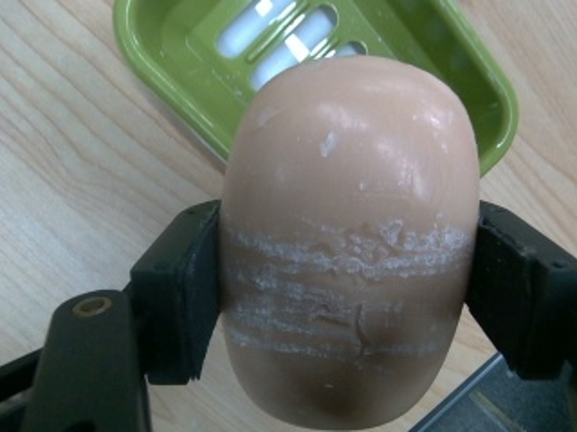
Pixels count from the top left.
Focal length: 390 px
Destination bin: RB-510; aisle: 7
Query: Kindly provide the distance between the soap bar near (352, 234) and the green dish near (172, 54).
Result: 10.6 centimetres
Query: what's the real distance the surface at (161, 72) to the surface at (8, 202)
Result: 9.2 centimetres
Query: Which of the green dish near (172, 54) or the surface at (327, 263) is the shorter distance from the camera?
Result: the surface at (327, 263)
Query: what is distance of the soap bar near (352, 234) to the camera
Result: 6.7 centimetres
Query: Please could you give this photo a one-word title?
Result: Soap
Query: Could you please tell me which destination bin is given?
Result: The destination bin is RB-510.
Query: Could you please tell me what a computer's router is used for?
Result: A router directs data between networks, such as between a home network and the internet.
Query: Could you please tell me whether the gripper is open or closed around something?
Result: The gripper is closed around an object, with its jaws held apart by it.
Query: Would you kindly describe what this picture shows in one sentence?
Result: A black two-jaw gripper holds a worn, brownish-pink bar of soap above a light wooden surface, with a green soap dish behind it.
